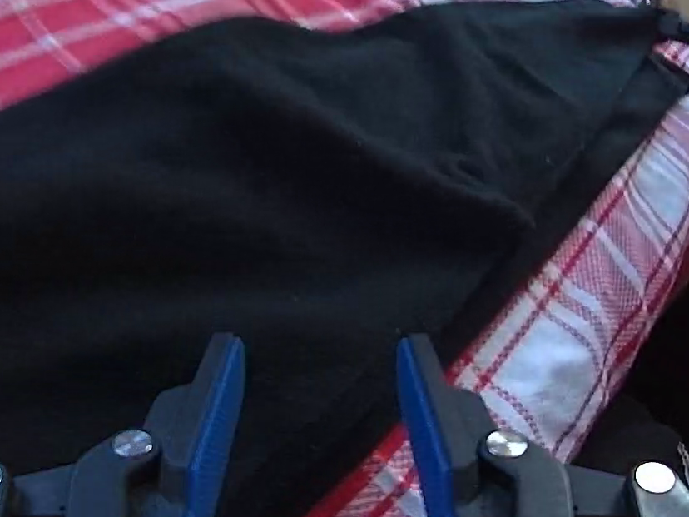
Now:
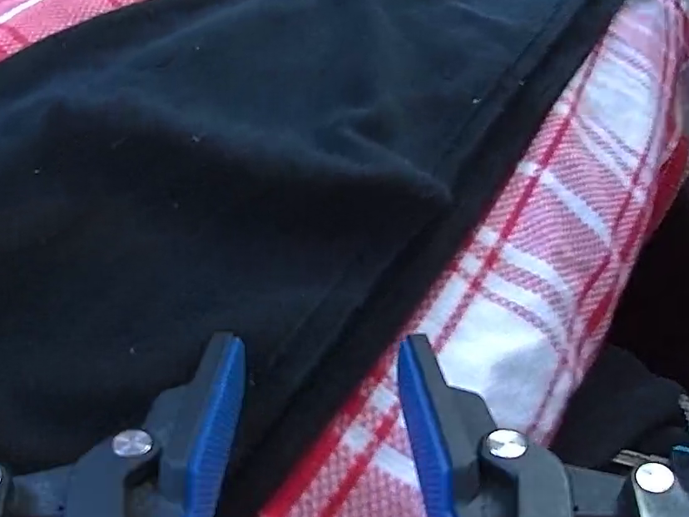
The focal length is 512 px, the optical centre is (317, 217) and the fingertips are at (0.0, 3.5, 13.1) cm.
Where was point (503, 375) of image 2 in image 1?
[556, 378]
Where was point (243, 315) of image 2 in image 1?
[350, 301]
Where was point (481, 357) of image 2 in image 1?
[542, 360]
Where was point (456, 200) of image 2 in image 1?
[536, 229]
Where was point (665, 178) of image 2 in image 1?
out of view
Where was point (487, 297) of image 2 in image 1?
[548, 317]
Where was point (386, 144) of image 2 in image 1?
[484, 181]
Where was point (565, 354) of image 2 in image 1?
[601, 374]
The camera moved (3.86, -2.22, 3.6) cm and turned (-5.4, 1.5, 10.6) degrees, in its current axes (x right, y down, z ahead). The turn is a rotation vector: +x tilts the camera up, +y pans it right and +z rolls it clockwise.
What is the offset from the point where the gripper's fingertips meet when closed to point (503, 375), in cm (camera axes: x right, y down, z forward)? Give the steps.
In image 1: (556, 378)
Lens distortion: large, but it mostly cancels out here
Without the rotation = (556, 378) rotated by (5.4, -1.5, -10.6) degrees = (555, 282)
Shift in y = 282 - 375 = -93 px
Pixels from centre = 282 - 217 = 65 px
Depth = (focal length * move down - pixels from centre * move ahead) / shift = (512 * (-2.22) - 65 * 3.6) / (-93) = (-1136.64 - 234) / (-93) = -1370.64 / (-93) = 14.7 cm
Right of the camera ≈ 5.8 cm
Down from the camera ≈ 4.9 cm
From the fingertips = (right, down, depth) - fingertips = (5.8, 4.9, 14.7) - (0.0, 3.5, 13.1) = (5.8, 1.4, 1.6) cm
If I closed now, would that point be between the fingertips? no
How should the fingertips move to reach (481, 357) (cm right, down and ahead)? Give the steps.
In image 1: (542, 360)
Lens distortion: large, but it mostly cancels out here
Without the rotation = (542, 360) rotated by (5.4, -1.5, -10.6) degrees = (540, 267)
Shift in y = 267 - 357 = -90 px
Pixels from centre = 267 - 217 = 50 px
Depth = (focal length * move down - pixels from centre * move ahead) / shift = (512 * (-2.22) - 50 * 3.6) / (-90) = (-1136.64 - 180) / (-90) = -1316.64 / (-90) = 14.6 cm
Right of the camera ≈ 5.0 cm
Down from the camera ≈ 4.3 cm
From the fingertips = (right, down, depth) - fingertips = (5.0, 4.3, 14.6) - (0.0, 3.5, 13.1) = (5.0, 0.8, 1.5) cm
If I closed now, would that point be between the fingertips? no
